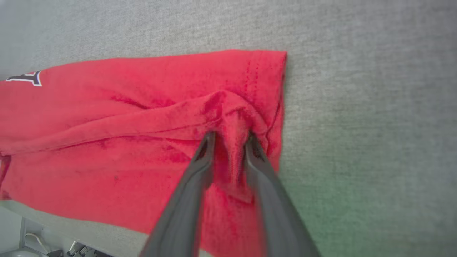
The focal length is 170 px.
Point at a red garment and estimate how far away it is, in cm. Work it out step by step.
Pixel: (107, 122)
Endpoints: (139, 230), (143, 58)
Span in pixels = √((143 - 139)² + (230 - 58)²) = 172 px
Physical span ≈ 12.8 cm
Distance = focal length × physical span / span in pixels = 170 × 12.8 / 172 = 12.7 cm
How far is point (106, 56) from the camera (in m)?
0.15
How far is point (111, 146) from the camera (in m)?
0.13
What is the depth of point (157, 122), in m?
0.11
